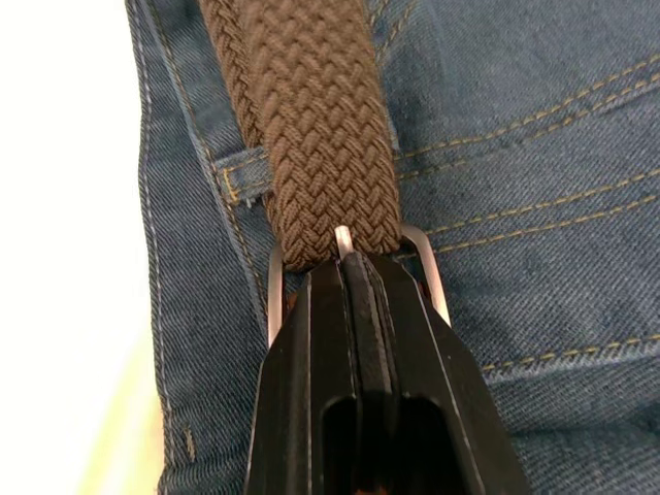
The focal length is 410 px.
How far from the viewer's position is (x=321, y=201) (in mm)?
86

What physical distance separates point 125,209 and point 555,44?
0.134m

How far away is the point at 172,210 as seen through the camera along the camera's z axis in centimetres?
11.6

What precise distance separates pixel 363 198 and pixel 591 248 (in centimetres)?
5.2

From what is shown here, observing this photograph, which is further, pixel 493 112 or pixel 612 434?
pixel 493 112

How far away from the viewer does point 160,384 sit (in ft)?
0.323

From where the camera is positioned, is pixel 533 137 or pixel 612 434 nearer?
pixel 612 434

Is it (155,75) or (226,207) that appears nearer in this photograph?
(226,207)

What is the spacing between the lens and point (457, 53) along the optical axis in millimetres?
110

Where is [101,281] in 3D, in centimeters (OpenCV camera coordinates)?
(-7.0, 1.2, 12.1)

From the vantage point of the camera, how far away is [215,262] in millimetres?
107

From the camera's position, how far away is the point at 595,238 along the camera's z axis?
0.293 feet

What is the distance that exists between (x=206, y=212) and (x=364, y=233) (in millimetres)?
50

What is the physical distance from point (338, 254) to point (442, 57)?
0.210 ft

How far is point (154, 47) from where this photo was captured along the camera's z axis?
13.3cm

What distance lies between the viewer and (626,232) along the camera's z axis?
8.8cm

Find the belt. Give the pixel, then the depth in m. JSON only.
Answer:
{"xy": [319, 124], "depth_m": 0.083}

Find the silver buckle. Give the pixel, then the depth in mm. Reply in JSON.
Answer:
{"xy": [428, 269], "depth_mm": 83}

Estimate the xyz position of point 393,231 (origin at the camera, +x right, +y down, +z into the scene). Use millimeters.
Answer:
(13, -2, 86)
